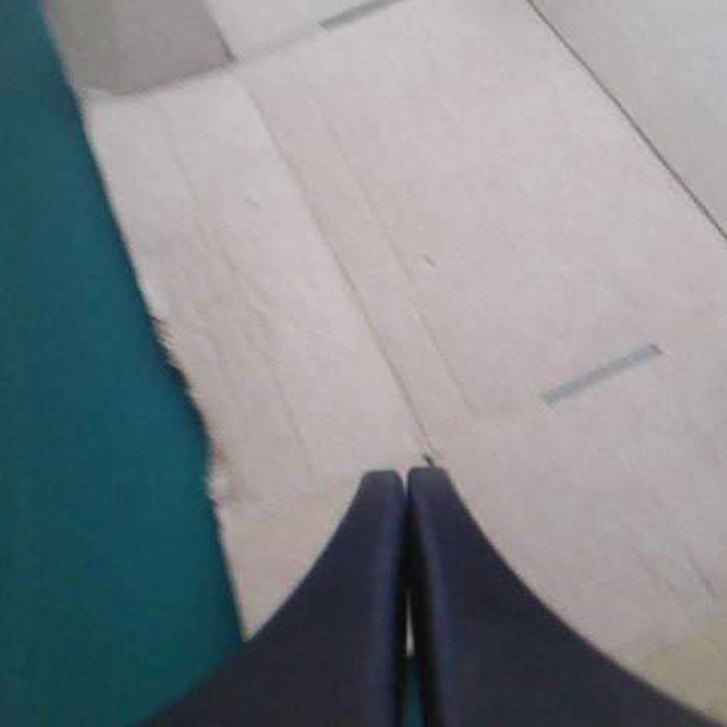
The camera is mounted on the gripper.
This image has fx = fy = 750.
the box near [494, 271] horizontal side vs hand = right
jaw tips to the box near [494, 271] forward along the gripper's pointing direction (inches) = 10.3
